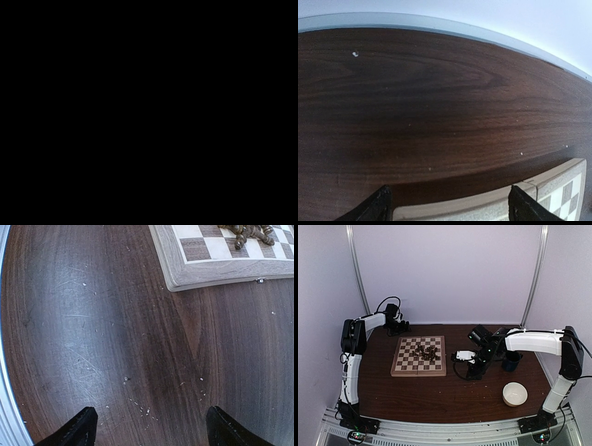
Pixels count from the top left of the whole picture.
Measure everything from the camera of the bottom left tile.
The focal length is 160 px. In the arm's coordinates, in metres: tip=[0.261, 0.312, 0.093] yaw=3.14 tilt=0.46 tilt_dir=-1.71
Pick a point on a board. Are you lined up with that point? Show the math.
Board: pixel (207, 271)
Where the gripper would land: (146, 384)
Gap right in the image ≈ 0.067 m
Gap up in the image ≈ 0.124 m
Image right, in the arm's axes = (cos(yaw), sin(yaw)) = (cos(3.14), sin(3.14)) = (-1.000, 0.002)
Image up, in the arm's axes = (-sin(yaw), cos(yaw)) = (-0.002, -1.000)
Move = gap right * image right + gap up * image up = 0.067 * (-1.000, 0.002) + 0.124 * (-0.002, -1.000) = (-0.067, -0.124) m
New position = tip + move = (0.261, 0.312) + (-0.067, -0.124) = (0.194, 0.188) m
Distance to move = sqrt((-0.067)^2 + (-0.124)^2) = 0.141 m
Lined up (within 0.02 m)? 0.141 >= 0.02, so no
